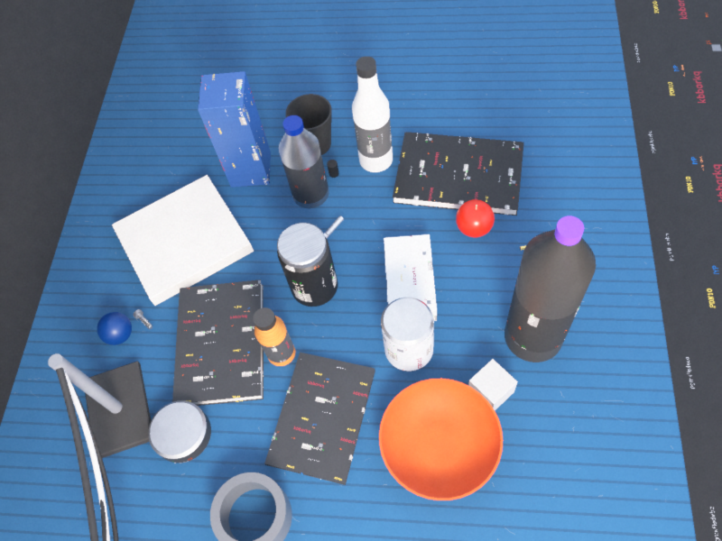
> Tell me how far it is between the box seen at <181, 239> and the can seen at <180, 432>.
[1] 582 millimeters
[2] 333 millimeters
[2] 333 millimeters
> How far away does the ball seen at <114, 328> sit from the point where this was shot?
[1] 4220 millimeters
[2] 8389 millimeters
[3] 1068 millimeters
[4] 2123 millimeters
[3] 1068 millimeters
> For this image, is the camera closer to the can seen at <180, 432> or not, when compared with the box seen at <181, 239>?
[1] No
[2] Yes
[2] Yes
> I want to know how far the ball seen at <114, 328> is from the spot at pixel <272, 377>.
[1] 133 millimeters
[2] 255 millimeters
[2] 255 millimeters
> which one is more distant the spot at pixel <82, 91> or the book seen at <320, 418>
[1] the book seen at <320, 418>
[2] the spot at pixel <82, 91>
[2] the spot at pixel <82, 91>
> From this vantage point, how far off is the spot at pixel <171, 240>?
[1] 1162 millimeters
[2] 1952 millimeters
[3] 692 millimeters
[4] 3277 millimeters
[1] 1162 millimeters
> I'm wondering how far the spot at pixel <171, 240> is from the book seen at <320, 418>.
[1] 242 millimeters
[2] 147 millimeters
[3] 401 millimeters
[3] 401 millimeters
